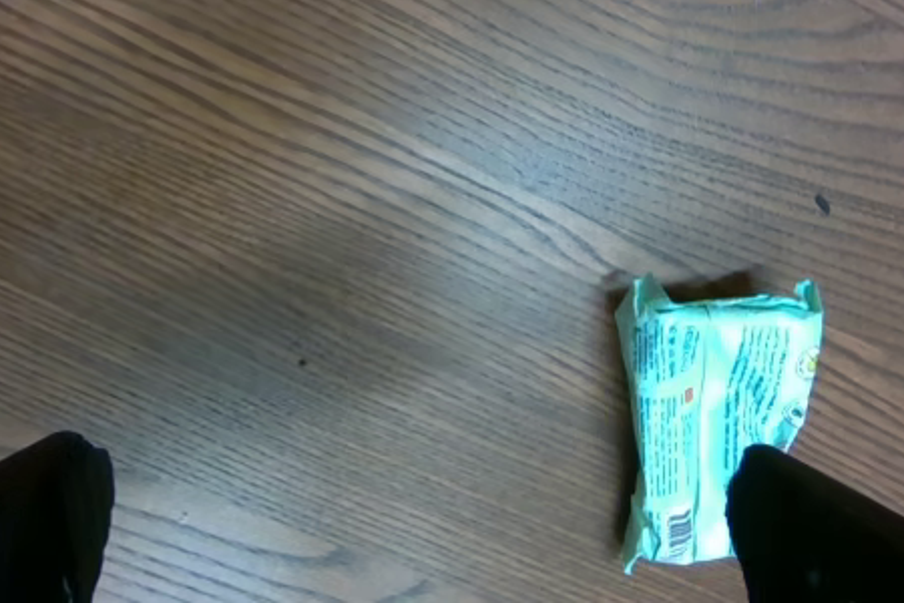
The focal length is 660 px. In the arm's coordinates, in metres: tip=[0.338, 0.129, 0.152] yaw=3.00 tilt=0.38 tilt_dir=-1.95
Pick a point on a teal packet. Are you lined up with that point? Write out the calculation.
Teal packet: at (722, 354)
Going straight down, the gripper lands at: (373, 294)
Error right in the image ≈ 0.127 m
Error up in the image ≈ -0.018 m
Image right, in the arm's axes = (cos(yaw), sin(yaw)) = (cos(3.00), sin(3.00)) = (-0.990, 0.141)
Image up, in the arm's axes = (-sin(yaw), cos(yaw)) = (-0.141, -0.990)
Move = error right × image right + error up × image up = 0.127 × (-0.990, 0.141) + (-0.018) × (-0.141, -0.990) = (-0.123, 0.036) m
Goal = tip + move = (0.338, 0.129) + (-0.123, 0.036) = (0.215, 0.165) m
Distance to move = √((-0.123)² + 0.036²) = 0.128 m
Lined up (within 0.02 m)? 0.128 ≥ 0.02, so no
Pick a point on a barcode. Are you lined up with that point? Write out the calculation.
Barcode: at (682, 521)
Going straight down, the gripper lands at: (373, 294)
Error right in the image ≈ 0.118 m
Error up in the image ≈ -0.086 m
Image right, in the arm's axes = (cos(yaw), sin(yaw)) = (cos(3.00), sin(3.00)) = (-0.990, 0.141)
Image up, in the arm's axes = (-sin(yaw), cos(yaw)) = (-0.141, -0.990)
Move = error right × image right + error up × image up = 0.118 × (-0.990, 0.141) + (-0.086) × (-0.141, -0.990) = (-0.105, 0.102) m
Goal = tip + move = (0.338, 0.129) + (-0.105, 0.102) = (0.233, 0.231) m
Distance to move = √((-0.105)² + 0.102²) = 0.146 m
Lined up (within 0.02 m)? 0.146 ≥ 0.02, so no
